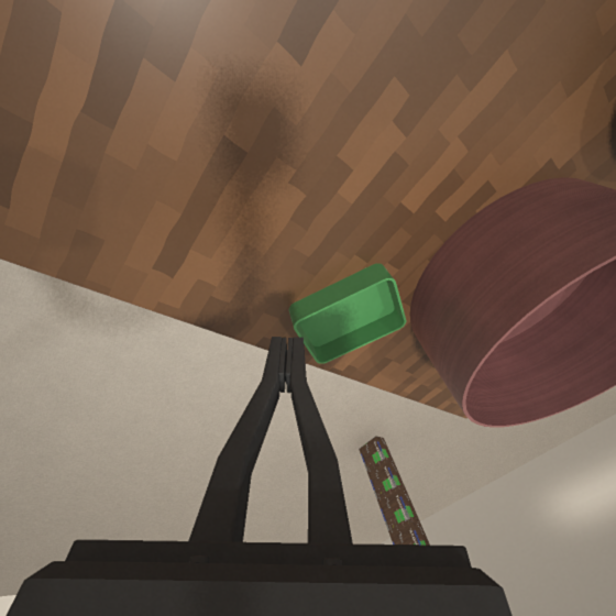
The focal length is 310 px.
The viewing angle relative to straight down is 42 deg.
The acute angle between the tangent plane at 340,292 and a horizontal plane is 90 deg.
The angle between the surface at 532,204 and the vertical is 3 deg.
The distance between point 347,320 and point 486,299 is 95 mm.
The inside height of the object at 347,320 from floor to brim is 16 mm.
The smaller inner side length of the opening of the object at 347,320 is 49 mm.
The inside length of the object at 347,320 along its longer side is 69 mm.
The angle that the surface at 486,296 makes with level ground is 88 deg.
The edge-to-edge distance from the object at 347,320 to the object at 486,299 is 12 mm.
